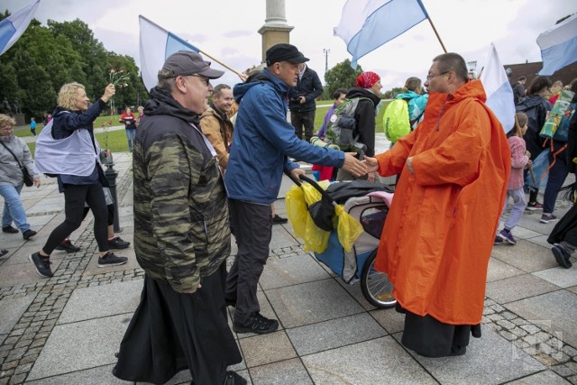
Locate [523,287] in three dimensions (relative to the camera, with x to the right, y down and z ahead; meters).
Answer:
(2.26, 0.91, 3.84)

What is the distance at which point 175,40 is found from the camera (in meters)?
5.16

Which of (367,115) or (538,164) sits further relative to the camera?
(538,164)

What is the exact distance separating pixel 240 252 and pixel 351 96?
2.68 meters

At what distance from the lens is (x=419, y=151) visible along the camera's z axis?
2.80 m

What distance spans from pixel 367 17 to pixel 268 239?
3.18 metres

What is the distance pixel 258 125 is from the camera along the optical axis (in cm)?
293

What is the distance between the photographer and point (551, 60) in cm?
612

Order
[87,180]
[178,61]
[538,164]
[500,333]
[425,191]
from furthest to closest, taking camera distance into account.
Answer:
[538,164] → [87,180] → [500,333] → [425,191] → [178,61]

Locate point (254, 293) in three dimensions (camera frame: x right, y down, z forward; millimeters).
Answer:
(-267, 798, 3154)

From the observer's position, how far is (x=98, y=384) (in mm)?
2660

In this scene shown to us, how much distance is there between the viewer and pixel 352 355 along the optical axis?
9.40 ft

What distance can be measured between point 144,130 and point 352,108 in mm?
3201

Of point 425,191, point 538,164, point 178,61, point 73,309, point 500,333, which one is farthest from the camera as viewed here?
point 538,164

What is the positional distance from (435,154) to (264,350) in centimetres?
184

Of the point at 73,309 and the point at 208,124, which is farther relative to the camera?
the point at 208,124

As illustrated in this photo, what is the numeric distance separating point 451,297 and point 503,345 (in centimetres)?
79

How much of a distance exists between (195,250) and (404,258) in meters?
1.38

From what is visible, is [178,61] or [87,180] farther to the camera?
[87,180]

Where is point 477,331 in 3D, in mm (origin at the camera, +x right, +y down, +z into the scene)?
(1333, 980, 2814)

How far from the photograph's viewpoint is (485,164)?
2.48 m

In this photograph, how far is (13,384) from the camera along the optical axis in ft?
8.81

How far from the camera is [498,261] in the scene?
14.6 feet
